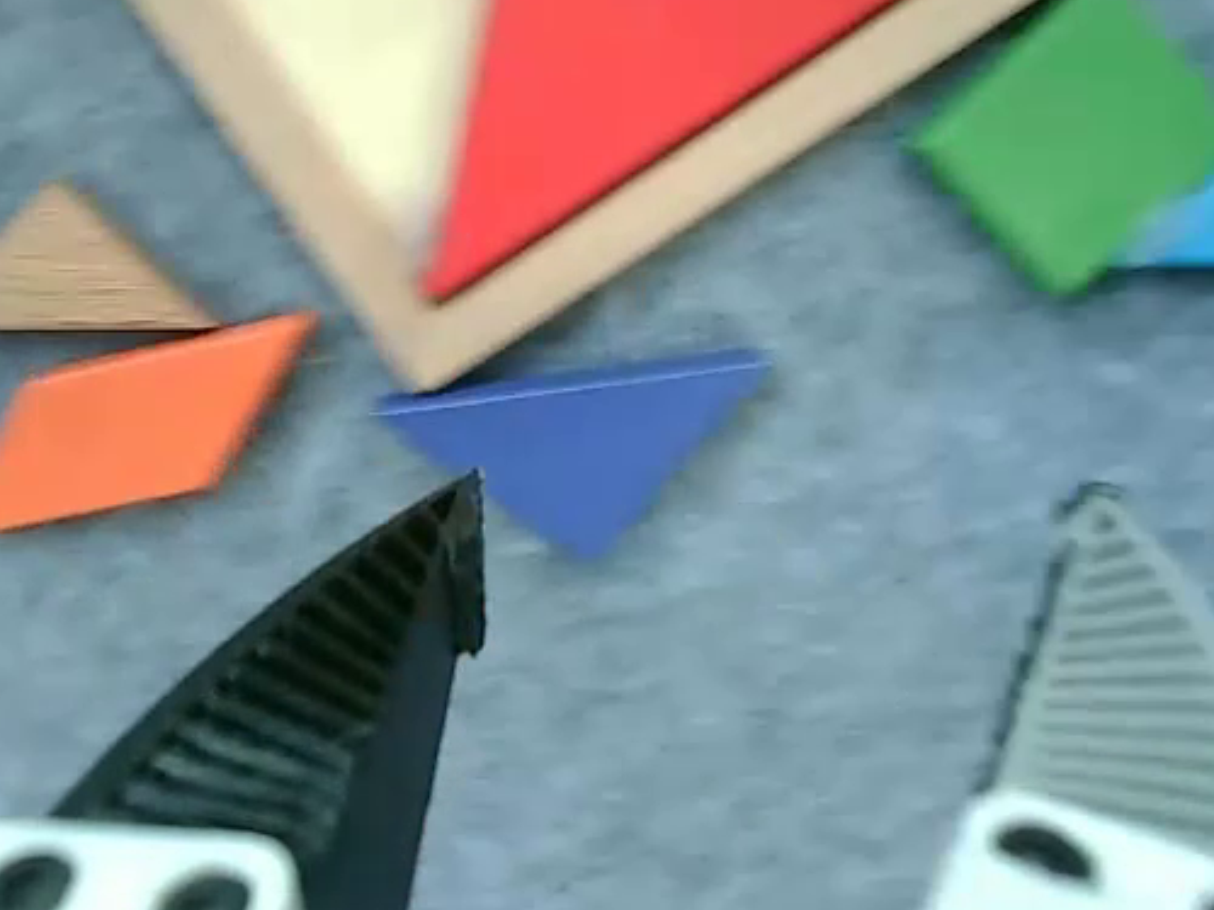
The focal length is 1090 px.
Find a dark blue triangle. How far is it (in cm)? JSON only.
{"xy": [581, 450], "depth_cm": 18.2}
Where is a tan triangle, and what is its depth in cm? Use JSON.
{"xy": [66, 265], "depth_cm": 17.8}
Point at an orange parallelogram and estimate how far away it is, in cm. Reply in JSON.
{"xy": [132, 423], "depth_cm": 18.5}
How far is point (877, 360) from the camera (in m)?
0.183
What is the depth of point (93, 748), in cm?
21.6
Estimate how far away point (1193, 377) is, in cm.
18.1
